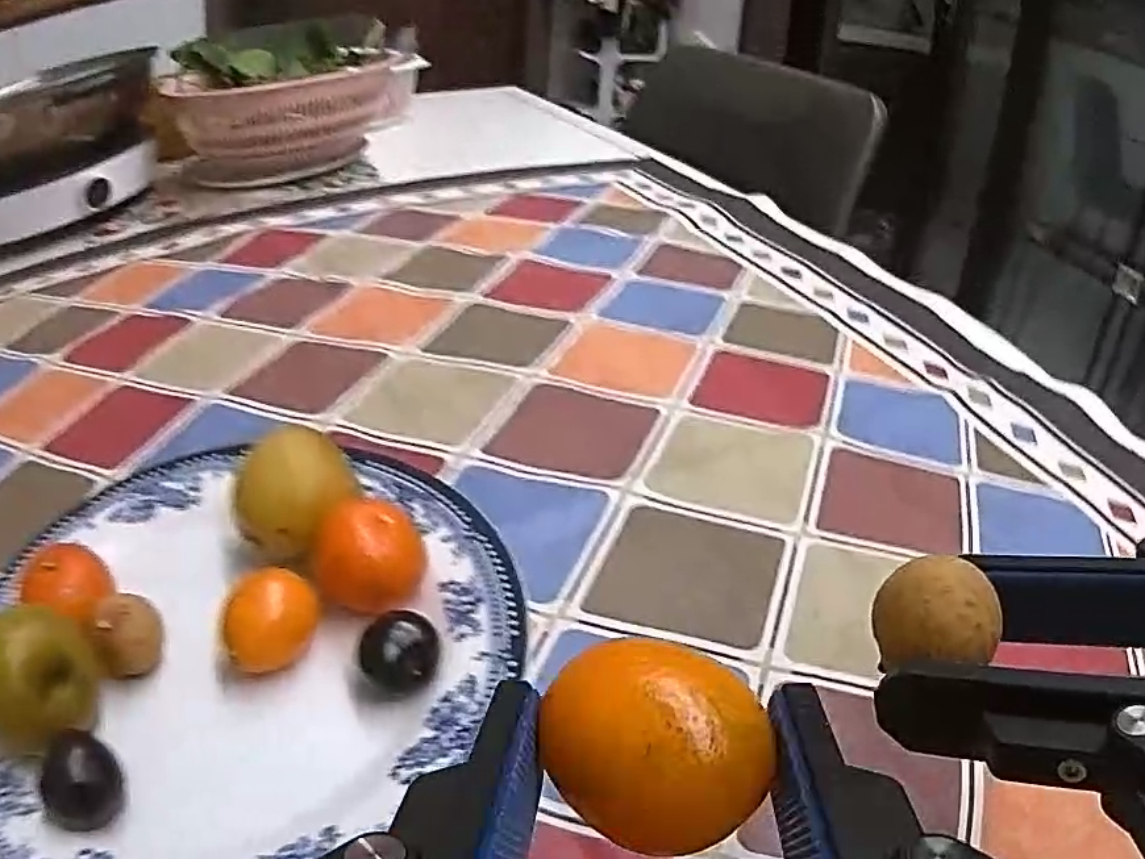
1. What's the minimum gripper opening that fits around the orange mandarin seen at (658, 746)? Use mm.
34
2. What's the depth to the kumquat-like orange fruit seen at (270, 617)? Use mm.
233
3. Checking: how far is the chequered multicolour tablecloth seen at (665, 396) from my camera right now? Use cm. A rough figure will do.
40
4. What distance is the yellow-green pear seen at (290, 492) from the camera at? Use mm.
258
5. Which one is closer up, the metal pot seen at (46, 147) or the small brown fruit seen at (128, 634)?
small brown fruit
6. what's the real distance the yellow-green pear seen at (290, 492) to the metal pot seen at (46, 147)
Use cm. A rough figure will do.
57
